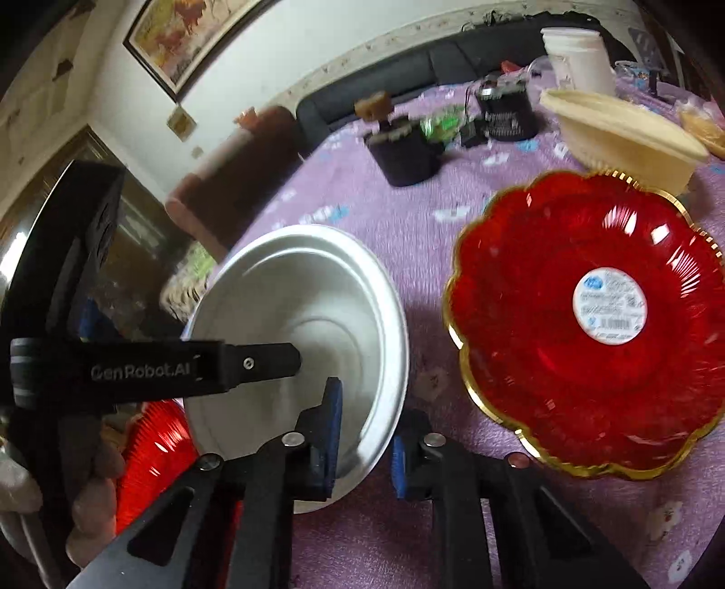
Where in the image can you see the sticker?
(610,306)

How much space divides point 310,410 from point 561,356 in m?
0.109

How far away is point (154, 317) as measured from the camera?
2417mm

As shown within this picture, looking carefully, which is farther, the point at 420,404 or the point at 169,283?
the point at 169,283

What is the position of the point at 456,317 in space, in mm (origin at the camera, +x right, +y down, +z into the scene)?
(42, 2, 114)

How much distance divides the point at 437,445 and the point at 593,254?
0.133 metres

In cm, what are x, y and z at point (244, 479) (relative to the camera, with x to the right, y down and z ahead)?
(-3.1, 4.6, 6.2)

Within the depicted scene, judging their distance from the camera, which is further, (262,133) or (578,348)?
(262,133)

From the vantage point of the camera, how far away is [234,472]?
64 millimetres

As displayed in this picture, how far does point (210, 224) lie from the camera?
110.3 centimetres

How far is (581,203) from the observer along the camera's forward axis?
0.371 ft

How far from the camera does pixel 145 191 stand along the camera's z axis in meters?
2.289

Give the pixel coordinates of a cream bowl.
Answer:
(625, 135)

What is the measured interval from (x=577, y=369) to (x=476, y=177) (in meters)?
0.174

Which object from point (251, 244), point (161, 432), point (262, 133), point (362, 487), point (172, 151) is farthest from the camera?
point (172, 151)

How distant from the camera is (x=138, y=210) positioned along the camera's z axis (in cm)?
225.7

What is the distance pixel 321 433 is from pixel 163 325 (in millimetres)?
3041

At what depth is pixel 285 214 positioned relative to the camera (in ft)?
1.146

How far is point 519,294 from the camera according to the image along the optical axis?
0.125m
